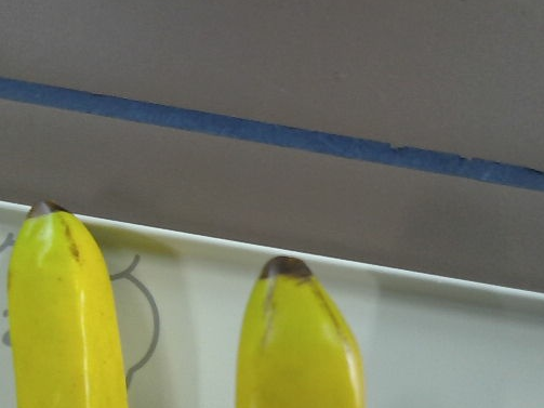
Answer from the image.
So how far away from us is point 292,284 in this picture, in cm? 14.4 cm
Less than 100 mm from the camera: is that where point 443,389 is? Nope
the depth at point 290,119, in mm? 227 mm
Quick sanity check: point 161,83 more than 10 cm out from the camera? Yep
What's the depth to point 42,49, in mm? 230 mm
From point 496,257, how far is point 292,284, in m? 0.116 m
